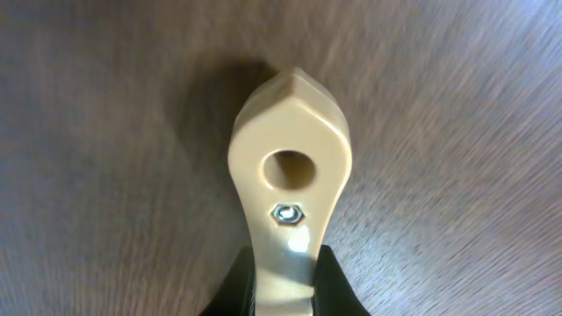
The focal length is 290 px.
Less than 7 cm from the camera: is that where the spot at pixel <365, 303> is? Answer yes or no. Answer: No
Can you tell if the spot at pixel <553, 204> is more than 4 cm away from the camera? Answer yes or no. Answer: Yes
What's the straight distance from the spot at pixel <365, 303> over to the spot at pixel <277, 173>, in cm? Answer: 9 cm
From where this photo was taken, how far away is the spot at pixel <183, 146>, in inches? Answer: 4 in
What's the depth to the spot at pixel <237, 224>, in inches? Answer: 4 in
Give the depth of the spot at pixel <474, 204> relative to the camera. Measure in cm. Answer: 9 cm
